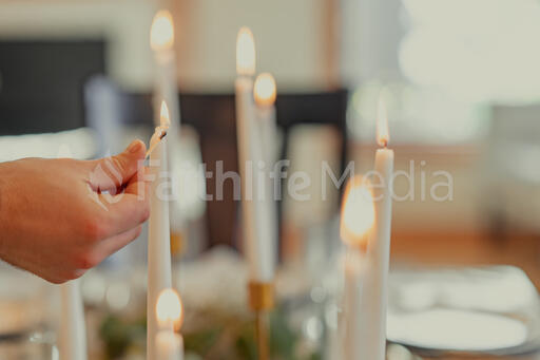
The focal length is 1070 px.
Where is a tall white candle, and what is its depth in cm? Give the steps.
Location: (250, 160)
Edges: (242, 27), (258, 281)
Size in the image = sqrt((258 - 242)^2 + (281 - 27)^2) = 255 px
Actual size ≈ 28.0 cm
Depth = focal length * actual size / size in the image = 1070 * 28.0 / 255 = 117.5 cm
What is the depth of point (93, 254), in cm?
85.5
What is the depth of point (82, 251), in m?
0.850
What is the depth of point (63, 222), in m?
0.843
